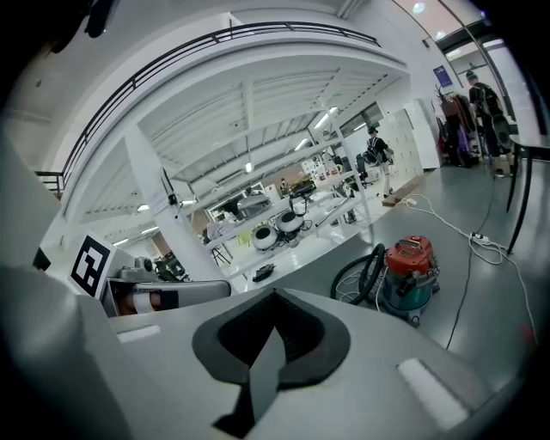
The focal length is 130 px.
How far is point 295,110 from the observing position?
8.984ft

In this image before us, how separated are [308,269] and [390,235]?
0.969 m

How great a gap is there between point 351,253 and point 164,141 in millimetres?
3187

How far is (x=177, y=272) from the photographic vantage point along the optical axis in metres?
3.226

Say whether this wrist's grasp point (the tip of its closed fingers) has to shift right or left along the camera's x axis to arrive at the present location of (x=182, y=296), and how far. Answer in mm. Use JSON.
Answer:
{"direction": "left", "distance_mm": 83}

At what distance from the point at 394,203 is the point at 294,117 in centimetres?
229.1

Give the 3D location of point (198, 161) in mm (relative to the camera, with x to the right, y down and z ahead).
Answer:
(-772, -635, 1147)

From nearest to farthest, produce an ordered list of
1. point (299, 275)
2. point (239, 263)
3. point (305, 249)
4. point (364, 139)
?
point (299, 275)
point (239, 263)
point (305, 249)
point (364, 139)

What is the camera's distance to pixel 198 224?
166.95 inches

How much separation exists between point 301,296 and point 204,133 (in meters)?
3.000

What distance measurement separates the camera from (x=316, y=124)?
11.298 feet

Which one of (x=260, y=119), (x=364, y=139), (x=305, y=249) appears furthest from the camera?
(x=364, y=139)

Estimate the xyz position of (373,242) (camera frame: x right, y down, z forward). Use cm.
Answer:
(106.1, 20.8, 118.5)

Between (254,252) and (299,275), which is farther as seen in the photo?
(254,252)

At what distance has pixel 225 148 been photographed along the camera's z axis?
1.256 m

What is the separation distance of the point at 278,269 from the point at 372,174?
15.361ft

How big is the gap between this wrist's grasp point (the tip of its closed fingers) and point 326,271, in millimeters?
1302

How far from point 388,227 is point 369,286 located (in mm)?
1118

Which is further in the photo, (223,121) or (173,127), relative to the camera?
(223,121)

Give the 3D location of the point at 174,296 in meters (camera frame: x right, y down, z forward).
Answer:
(-0.097, 0.072, 0.098)

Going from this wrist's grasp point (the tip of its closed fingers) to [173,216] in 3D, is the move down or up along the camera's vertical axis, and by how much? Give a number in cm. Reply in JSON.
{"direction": "up", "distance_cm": 11.3}

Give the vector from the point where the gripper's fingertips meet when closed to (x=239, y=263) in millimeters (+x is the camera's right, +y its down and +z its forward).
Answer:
(-421, 446, 1447)

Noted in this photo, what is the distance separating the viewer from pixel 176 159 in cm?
229.3

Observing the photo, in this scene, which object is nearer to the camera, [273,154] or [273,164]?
[273,164]

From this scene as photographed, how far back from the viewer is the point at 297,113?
1152mm

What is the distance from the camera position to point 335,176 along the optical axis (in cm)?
145.2

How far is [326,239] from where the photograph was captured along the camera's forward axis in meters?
1.947
